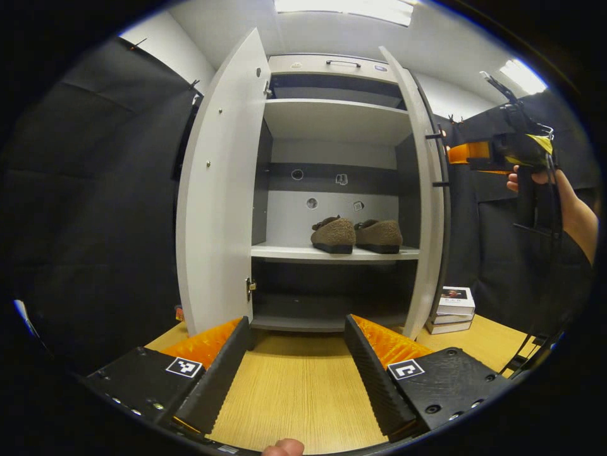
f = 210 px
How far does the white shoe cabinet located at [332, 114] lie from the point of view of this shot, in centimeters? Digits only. 48.5
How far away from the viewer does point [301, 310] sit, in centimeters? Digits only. 53.4
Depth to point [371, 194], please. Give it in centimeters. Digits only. 70.4
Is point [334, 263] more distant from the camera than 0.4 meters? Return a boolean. True
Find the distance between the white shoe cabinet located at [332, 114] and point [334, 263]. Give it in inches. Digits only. 22.0
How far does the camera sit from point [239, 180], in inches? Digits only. 14.0
